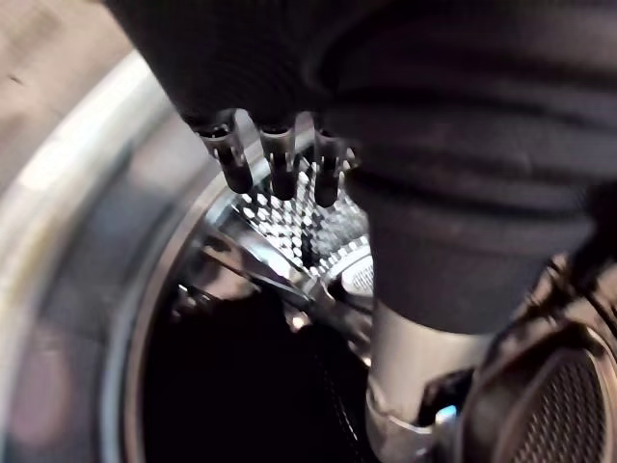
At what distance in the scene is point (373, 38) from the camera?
0.155ft

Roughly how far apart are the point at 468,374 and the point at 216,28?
0.105 meters

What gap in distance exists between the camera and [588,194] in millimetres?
51

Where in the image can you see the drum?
[290, 232]

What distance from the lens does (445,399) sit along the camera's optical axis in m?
0.093

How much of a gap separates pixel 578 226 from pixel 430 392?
66mm

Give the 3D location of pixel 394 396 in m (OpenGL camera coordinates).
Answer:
(0.027, -0.054, -0.101)

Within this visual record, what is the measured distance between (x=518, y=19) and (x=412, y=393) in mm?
98

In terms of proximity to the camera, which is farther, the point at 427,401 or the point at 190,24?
the point at 427,401

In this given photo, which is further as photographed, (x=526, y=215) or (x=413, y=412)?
(x=413, y=412)

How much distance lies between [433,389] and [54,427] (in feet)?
0.509

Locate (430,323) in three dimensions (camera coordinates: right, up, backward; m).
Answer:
(0.028, -0.020, -0.072)

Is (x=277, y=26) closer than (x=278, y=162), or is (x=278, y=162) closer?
(x=277, y=26)

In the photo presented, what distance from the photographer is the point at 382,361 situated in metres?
0.096

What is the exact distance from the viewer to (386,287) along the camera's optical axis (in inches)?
2.71

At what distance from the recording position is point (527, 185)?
0.049 meters

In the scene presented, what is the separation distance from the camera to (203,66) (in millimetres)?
60

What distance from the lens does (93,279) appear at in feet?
0.510
